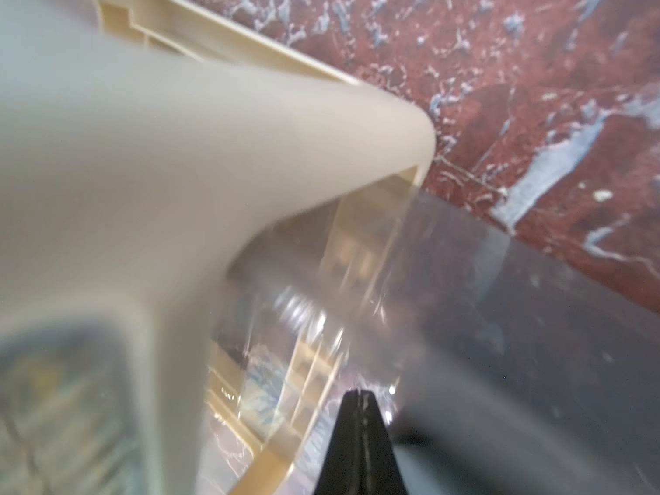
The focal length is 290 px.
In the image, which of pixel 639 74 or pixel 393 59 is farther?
pixel 393 59

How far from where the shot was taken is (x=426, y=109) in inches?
3.52

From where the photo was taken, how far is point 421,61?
86mm

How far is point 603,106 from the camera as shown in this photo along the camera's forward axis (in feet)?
0.21

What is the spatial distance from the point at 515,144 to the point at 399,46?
0.04m

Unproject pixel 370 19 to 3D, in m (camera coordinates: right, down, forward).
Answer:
(0.013, -0.068, 0.091)

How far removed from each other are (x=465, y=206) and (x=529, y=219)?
0.02m

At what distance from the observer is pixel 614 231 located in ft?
0.23

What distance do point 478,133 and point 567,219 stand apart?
0.111 feet

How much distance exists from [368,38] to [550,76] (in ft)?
0.18

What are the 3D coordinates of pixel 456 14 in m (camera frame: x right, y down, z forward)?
(0.035, -0.060, 0.077)

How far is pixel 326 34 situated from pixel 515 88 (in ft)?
0.21

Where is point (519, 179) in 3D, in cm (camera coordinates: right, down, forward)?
(5.5, -1.8, 8.1)

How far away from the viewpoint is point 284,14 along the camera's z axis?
0.355 ft

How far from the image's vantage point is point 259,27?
0.381 feet

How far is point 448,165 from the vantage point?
0.298 feet

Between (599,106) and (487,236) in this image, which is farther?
(487,236)

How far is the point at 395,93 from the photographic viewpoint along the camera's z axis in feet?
0.31

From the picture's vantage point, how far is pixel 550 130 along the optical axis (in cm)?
7.3
